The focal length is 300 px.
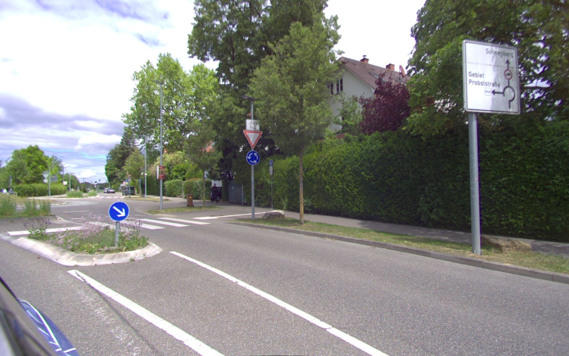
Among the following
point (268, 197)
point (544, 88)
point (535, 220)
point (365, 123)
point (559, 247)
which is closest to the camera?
point (559, 247)

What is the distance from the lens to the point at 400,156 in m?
11.6

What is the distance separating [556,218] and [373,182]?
19.3ft

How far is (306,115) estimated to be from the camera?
10.0 meters

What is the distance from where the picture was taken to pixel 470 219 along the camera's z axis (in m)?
9.54

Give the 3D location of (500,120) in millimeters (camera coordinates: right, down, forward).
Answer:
(6243, -1566, 8380)

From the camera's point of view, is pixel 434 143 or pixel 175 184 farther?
pixel 175 184

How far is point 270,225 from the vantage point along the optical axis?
35.8 feet

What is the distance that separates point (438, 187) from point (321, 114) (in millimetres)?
4866

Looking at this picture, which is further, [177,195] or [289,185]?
[177,195]

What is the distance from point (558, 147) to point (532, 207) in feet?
5.52

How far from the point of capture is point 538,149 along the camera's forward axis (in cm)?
822

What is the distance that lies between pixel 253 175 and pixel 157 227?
11084 mm

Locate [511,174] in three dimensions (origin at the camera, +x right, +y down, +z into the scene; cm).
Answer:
(682, -7, 872)

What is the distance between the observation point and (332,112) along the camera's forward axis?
396 inches

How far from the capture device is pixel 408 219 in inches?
443

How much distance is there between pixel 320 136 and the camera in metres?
11.0

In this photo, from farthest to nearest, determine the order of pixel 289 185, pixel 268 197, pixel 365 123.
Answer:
pixel 268 197, pixel 289 185, pixel 365 123

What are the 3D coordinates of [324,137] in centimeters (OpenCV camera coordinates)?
(166, -143, 1117)

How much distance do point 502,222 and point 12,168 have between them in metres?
61.4

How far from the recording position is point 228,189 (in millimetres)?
26368

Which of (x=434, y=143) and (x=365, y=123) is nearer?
(x=434, y=143)

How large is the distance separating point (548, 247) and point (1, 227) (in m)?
17.1
